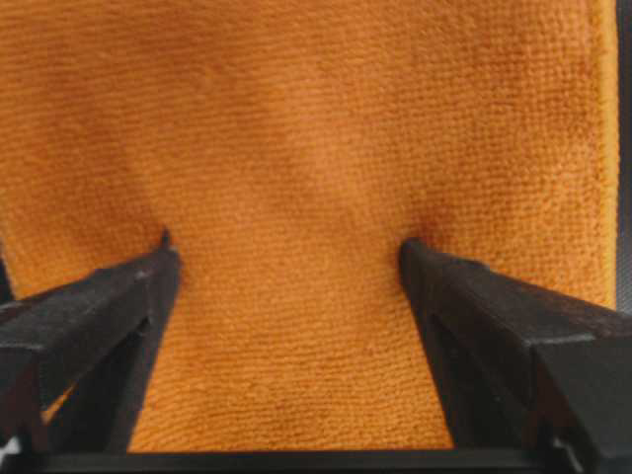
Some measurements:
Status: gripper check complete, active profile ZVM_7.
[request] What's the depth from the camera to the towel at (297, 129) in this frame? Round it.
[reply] about 15cm
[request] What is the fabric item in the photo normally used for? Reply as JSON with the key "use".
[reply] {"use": "wiping or drying things"}
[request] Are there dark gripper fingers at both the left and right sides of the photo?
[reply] Yes, a dark finger reaches in from each side.
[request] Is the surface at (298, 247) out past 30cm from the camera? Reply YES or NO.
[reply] NO
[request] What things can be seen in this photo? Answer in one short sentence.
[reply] An orange cloth, two dark gripper fingers and a dark grey surface are in view.
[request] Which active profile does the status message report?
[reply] The active profile is ZVM_7.
